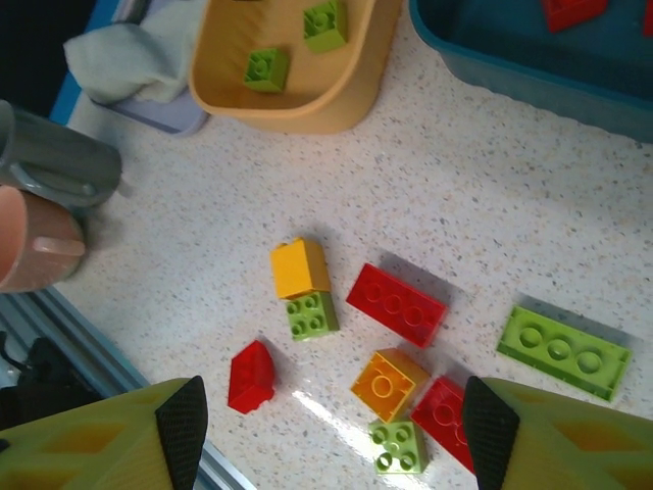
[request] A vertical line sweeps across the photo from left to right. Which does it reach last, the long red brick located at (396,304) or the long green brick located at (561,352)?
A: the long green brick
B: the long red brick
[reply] A
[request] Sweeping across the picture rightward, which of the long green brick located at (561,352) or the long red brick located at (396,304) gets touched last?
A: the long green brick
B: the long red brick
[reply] A
